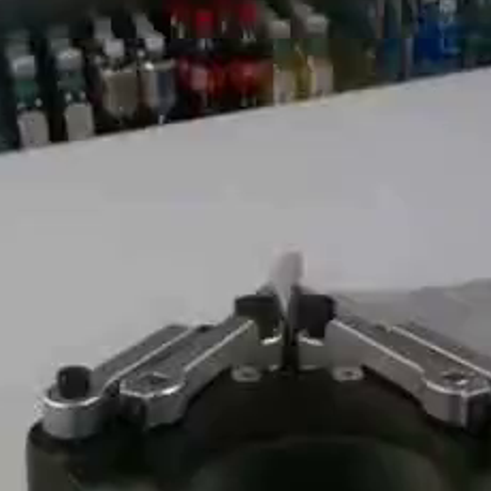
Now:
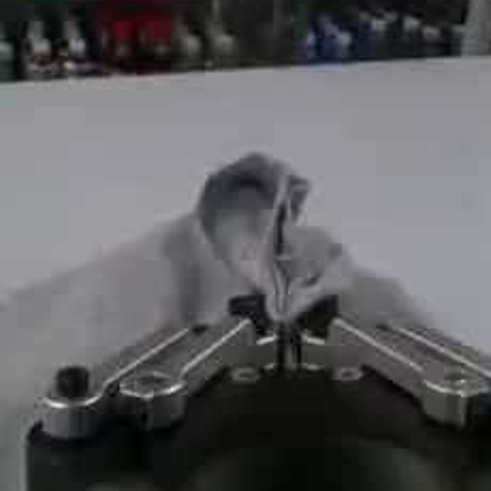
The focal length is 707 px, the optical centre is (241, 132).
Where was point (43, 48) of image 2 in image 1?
[117, 49]
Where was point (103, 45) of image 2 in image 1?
[182, 40]
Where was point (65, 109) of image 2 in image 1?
[259, 164]
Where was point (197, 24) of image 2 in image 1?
[283, 5]
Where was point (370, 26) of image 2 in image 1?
out of view
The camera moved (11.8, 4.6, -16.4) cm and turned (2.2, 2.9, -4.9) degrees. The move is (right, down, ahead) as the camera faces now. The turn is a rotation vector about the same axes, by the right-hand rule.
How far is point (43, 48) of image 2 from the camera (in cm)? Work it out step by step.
Match in image 1: (117, 49)
Lens distortion: small
With the camera's turn undone = (117, 49) rotated by (-2.2, -2.9, 4.9) degrees = (87, 64)
Disparity in x = 87 - 43 = 44 px
Pixels from centre = 87 - 241 = -154 px
Depth = (focal length · move right - pixels from centre · move ahead) / disparity = (707 · 11.8 - (-154) · (-16.4)) / 44 = (8342.6 - 2525.6) / 44 = 5817 / 44 = 132.2 cm
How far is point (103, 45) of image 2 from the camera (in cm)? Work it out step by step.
Match in image 1: (182, 40)
Lens distortion: small
With the camera's turn undone = (182, 40) rotated by (-2.2, -2.9, 4.9) degrees = (153, 61)
Disparity in x = 153 - 103 = 50 px
Pixels from centre = 153 - 241 = -88 px
Depth = (focal length · move right - pixels from centre · move ahead) / disparity = (707 · 11.8 - (-88) · (-16.4)) / 50 = (8342.6 - 1443.2) / 50 = 6899.4 / 50 = 138.0 cm
